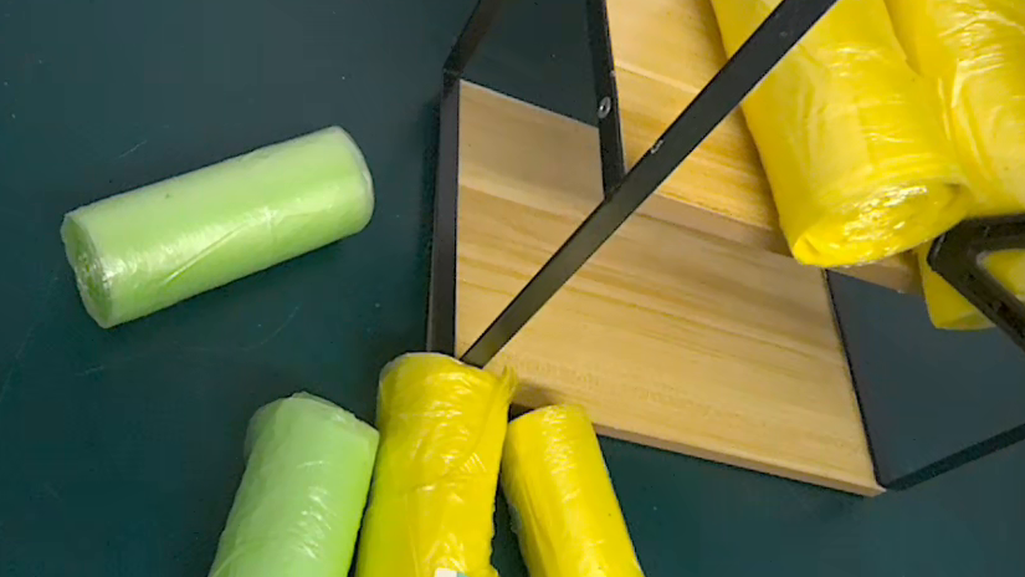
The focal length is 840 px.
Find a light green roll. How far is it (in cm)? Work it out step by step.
Pixel: (193, 231)
Endpoints: (74, 274), (368, 173)
Size in pixels = √((368 - 74)² + (274 - 173)²) = 311 px
Real size ≈ 13.9 cm
Distance from the camera = focal length · real size / size in pixels = 840 · 13.9 / 311 = 37.5 cm
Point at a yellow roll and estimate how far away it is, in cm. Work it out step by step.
Pixel: (425, 573)
Endpoints: (363, 524), (491, 541)
Size in pixels = √((491 - 363)² + (541 - 524)²) = 129 px
Real size ≈ 5.3 cm
Distance from the camera = focal length · real size / size in pixels = 840 · 5.3 / 129 = 34.5 cm
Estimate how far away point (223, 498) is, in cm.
35.6
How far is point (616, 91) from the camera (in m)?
0.29
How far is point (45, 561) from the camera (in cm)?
31.9
